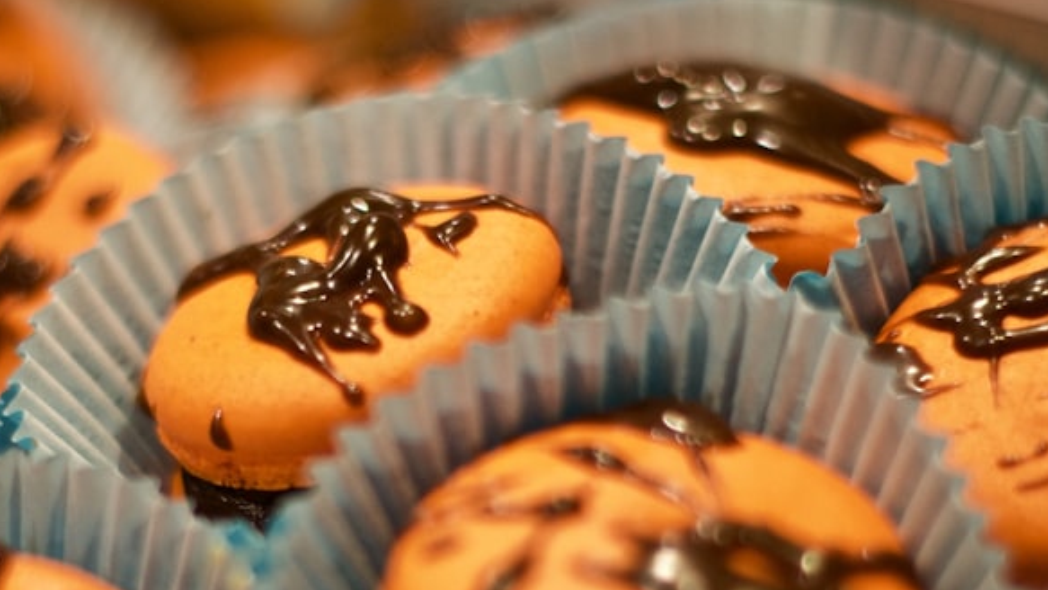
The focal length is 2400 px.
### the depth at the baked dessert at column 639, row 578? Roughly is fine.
Approximately 196 mm.

